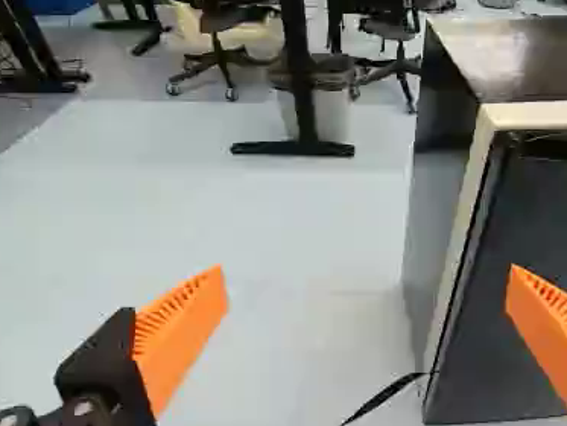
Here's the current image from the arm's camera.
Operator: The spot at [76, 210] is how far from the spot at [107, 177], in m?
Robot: 0.212 m
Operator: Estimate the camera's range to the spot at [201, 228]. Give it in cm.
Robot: 146.8 cm
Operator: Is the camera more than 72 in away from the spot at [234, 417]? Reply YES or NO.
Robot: NO
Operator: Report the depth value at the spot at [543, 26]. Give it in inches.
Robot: 19.7 in
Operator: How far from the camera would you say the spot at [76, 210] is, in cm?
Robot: 166.9 cm
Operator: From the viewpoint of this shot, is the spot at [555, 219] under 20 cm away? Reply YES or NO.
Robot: NO
